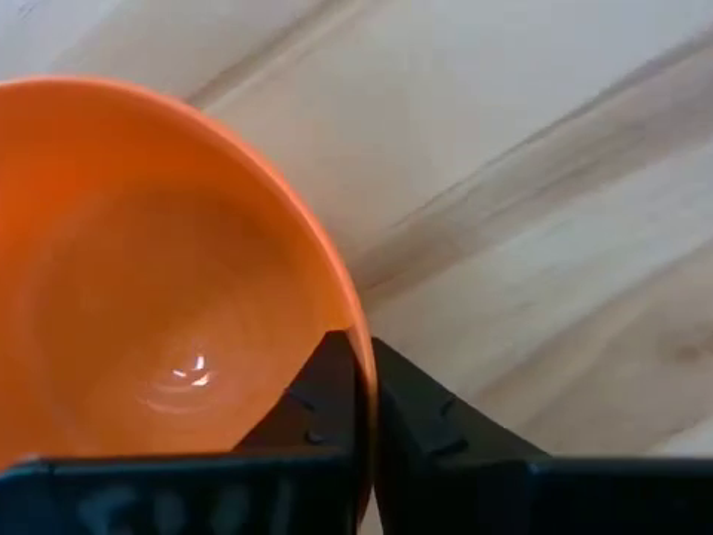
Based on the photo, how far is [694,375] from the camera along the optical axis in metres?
0.135

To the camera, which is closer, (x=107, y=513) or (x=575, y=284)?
(x=107, y=513)

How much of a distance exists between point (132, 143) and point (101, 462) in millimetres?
89

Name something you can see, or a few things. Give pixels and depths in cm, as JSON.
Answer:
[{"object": "orange-red mini bowl", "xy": [92, 297], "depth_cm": 13.1}]

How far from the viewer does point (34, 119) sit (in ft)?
0.301

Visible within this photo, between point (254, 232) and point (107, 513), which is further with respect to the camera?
point (254, 232)

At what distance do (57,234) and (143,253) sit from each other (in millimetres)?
24

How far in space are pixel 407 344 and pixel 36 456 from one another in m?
0.108

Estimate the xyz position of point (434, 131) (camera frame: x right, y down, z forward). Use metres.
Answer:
(0.019, -0.034, 0.124)

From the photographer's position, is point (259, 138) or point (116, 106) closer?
point (116, 106)

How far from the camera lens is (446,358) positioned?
0.135 metres

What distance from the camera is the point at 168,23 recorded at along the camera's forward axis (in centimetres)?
11.9

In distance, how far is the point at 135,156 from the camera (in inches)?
4.36

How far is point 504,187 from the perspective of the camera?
0.414 feet

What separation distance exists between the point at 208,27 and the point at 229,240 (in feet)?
0.178

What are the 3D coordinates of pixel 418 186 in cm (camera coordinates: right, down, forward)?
(1.6, -2.1, 12.6)

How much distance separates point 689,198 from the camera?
0.126 metres

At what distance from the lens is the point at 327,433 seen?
6.3 centimetres
